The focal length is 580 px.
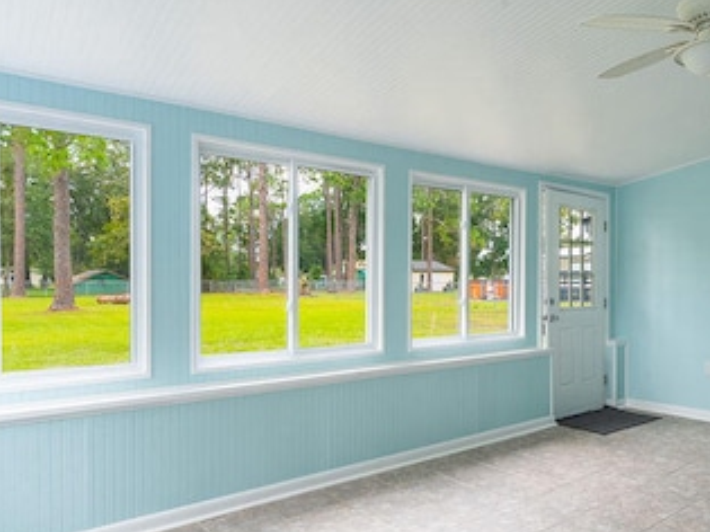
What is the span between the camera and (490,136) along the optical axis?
4.11 m

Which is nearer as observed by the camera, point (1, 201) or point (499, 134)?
point (1, 201)

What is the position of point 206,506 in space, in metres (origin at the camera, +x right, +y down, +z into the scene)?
(-0.77, 1.34, 3.42)

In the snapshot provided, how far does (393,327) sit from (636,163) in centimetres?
272

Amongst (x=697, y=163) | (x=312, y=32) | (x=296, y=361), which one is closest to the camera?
(x=312, y=32)

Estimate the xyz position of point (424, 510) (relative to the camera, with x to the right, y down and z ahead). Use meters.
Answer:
(0.42, 1.40, 3.26)

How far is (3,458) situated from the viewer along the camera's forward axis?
300cm

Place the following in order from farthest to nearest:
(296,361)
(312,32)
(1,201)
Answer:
1. (296,361)
2. (1,201)
3. (312,32)

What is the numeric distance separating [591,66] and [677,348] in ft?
10.7

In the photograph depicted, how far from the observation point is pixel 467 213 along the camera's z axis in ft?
15.9

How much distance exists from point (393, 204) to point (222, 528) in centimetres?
237

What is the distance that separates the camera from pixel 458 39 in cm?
281

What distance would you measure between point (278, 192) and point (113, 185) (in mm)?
938

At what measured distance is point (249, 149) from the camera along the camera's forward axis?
12.6ft

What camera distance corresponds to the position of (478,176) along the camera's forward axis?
477 cm

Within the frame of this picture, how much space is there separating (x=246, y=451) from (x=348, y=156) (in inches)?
79.6

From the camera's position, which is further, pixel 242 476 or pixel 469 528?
pixel 242 476

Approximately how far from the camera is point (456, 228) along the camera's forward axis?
482cm

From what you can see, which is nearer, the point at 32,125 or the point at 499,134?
the point at 32,125

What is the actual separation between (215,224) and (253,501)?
1.66 meters

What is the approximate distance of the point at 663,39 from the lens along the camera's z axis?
2725 mm

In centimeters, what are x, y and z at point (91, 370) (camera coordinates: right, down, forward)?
(-133, 56, 343)

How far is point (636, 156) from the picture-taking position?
471cm
